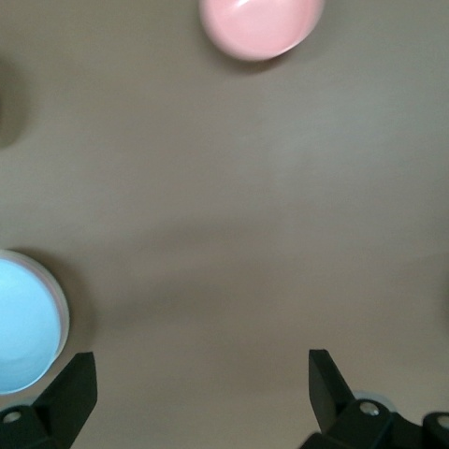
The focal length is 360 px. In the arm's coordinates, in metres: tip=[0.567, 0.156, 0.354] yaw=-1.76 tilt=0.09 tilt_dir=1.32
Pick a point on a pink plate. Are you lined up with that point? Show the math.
Pink plate: pixel (253, 30)
Spot straight below the gripper: (239, 239)
Offset right in the picture ≈ 0.021 m
Offset up in the picture ≈ 0.279 m
Picture right, in the arm's axes = (cos(yaw), sin(yaw)) = (cos(-1.76), sin(-1.76)) = (-0.188, -0.982)
Picture up, in the arm's axes = (-sin(yaw), cos(yaw)) = (0.982, -0.188)
Move = offset right · picture right + offset up · picture up = 0.021 · (-0.188, -0.982) + 0.279 · (0.982, -0.188) = (0.270, -0.073) m
Target = tip + move = (0.567, 0.156) + (0.270, -0.073) = (0.837, 0.083) m
Distance to move = √(0.270² + (-0.073)²) = 0.280 m
Lined up (within 0.02 m)? 0.280 ≥ 0.02, so no
